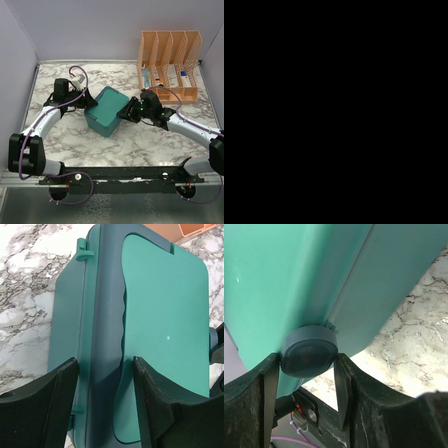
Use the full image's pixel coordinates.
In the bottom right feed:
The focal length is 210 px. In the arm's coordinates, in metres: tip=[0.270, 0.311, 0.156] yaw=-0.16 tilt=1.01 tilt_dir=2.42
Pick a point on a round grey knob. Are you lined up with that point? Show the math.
Round grey knob: pixel (308, 346)
Where the gripper would land, going straight down: (306, 356)
Error right in the image: about 0.011 m
Error up in the image: about 0.015 m
Image right, in the arm's axes = (cos(yaw), sin(yaw)) = (cos(-0.16), sin(-0.16)) = (0.987, -0.159)
Image up, in the arm's axes = (-sin(yaw), cos(yaw)) = (0.159, 0.987)
Move = error right * image right + error up * image up = 0.011 * (0.987, -0.159) + 0.015 * (0.159, 0.987) = (0.013, 0.013) m
Goal = tip + move = (0.270, 0.311) + (0.013, 0.013) = (0.283, 0.324) m
Length of the move = sqrt(0.013^2 + 0.013^2) = 0.018 m
Lined up (within 0.02 m)? 0.018 < 0.02, so yes
